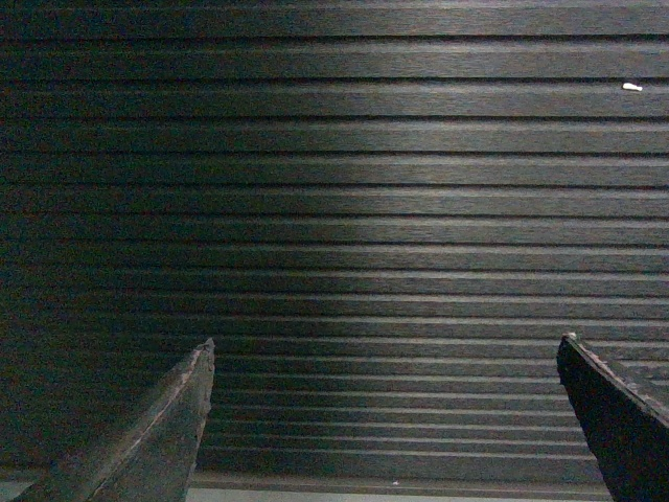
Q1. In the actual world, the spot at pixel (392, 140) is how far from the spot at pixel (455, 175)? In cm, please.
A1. Approximately 5 cm.

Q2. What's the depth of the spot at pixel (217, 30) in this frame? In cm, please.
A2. Approximately 25 cm.

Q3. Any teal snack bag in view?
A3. No.

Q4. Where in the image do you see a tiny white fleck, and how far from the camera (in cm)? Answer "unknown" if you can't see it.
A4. (632, 86), 26 cm

